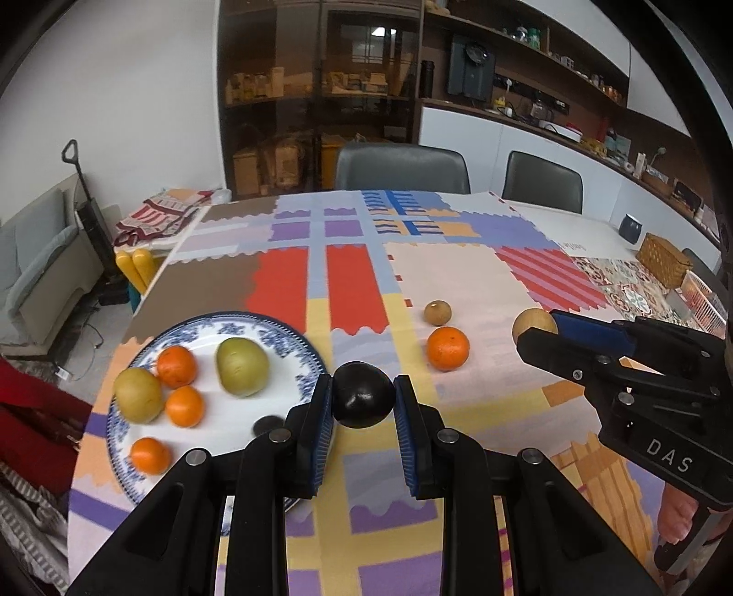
Could you estimate how far pixel (x=478, y=351) is from the camera? (Unit: mm) -> 267 mm.
How much is the distance from pixel (x=360, y=122) to pixel (x=177, y=107)? (Unit: mm) -> 983 mm.
Which one is closer to the lens, pixel (x=363, y=199) or pixel (x=389, y=461), in this image? -> Pixel (x=389, y=461).
Pixel (x=177, y=107) is how far from the camera? (Unit: mm) -> 926 mm.
Along the viewing direction, how far away is pixel (x=321, y=500)? (Unit: mm) -> 160 mm.
In the actual world, pixel (x=363, y=199) is how far from pixel (x=321, y=500)? (Unit: mm) -> 539 mm.
For the log: distance between pixel (x=320, y=157) and pixel (x=389, y=461)? (Unit: mm) -> 1179 mm.
How much distance separates the camera from pixel (x=360, y=122)? (Unit: mm) -> 1109 mm.
